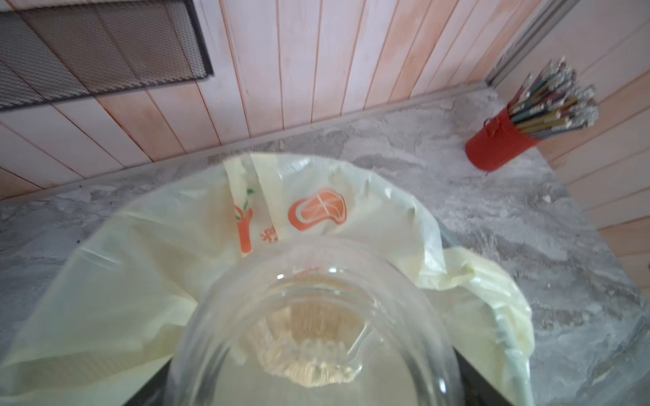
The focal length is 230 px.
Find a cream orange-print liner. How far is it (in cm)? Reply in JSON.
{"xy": [319, 207], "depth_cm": 17.8}
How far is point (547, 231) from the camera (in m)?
0.490
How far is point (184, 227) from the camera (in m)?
0.142
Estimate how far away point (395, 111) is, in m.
0.548
